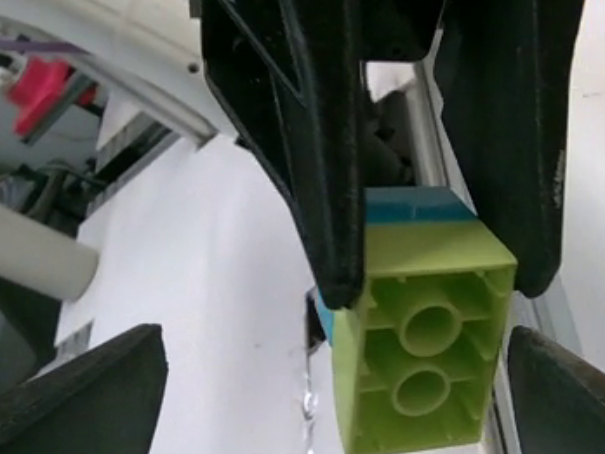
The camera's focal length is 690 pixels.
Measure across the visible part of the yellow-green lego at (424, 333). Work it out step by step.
Real span ≈ 5.0 cm
Endpoints: (424, 223), (424, 449)
Span in pixels = 449 − 223 = 226 px
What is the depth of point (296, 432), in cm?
52.3
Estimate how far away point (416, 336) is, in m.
0.137
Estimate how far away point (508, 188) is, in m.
0.136
